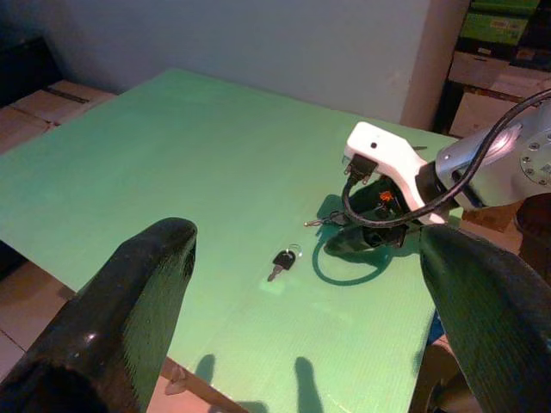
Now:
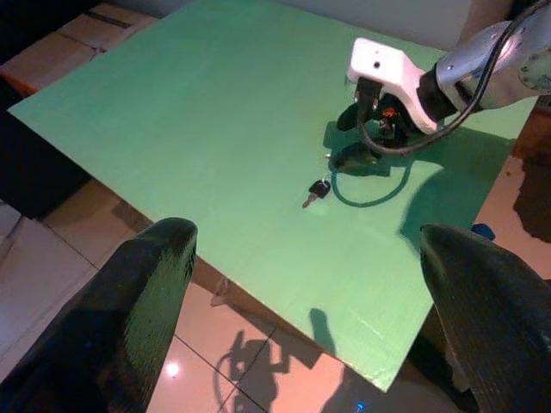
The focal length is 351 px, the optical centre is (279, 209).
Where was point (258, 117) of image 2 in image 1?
[218, 188]
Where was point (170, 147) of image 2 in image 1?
[123, 222]
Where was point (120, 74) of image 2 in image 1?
[72, 147]
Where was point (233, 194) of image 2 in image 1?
hidden
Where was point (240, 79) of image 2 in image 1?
[199, 151]
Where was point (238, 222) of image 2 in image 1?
[198, 302]
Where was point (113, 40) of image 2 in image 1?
[68, 114]
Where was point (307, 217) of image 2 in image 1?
[273, 292]
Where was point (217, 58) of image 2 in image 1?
[176, 132]
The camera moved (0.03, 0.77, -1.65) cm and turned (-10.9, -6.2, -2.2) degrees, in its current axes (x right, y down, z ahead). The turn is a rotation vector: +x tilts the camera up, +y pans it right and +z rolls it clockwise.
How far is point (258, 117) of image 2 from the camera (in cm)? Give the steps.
Same point in image 1: (218, 188)
Lens distortion: small
Without the rotation = (218, 188) rotated by (10.9, 6.2, 2.2) degrees = (258, 118)
Disparity in y = 118 − 117 = 1 px, too small to triangulate
Estimated depth ≈ 46.7 cm
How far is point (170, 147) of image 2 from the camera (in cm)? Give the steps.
Same point in image 1: (123, 222)
Lens distortion: small
Without the rotation = (123, 222) rotated by (10.9, 6.2, 2.2) degrees = (166, 150)
Disparity in x = 166 − 170 = -4 px, too small to triangulate
Estimated depth ≈ 44.6 cm
